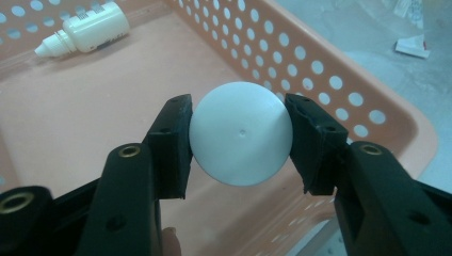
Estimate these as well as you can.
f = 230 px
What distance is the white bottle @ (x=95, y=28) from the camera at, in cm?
21.4
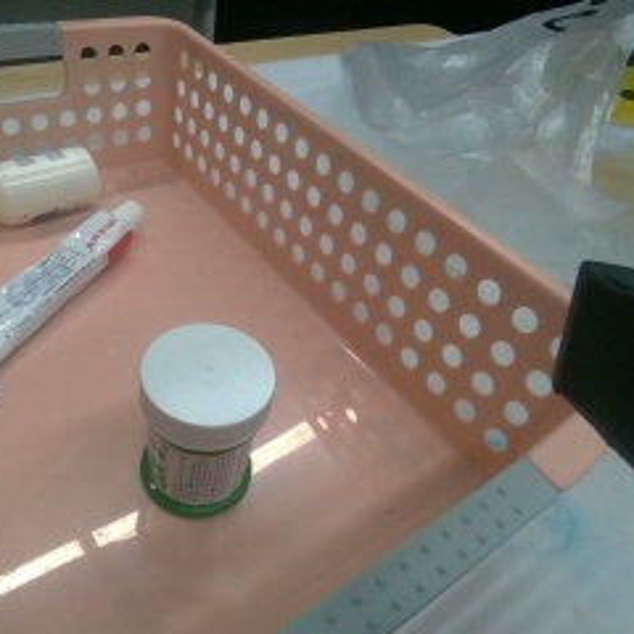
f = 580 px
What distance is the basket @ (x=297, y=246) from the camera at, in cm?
27.3
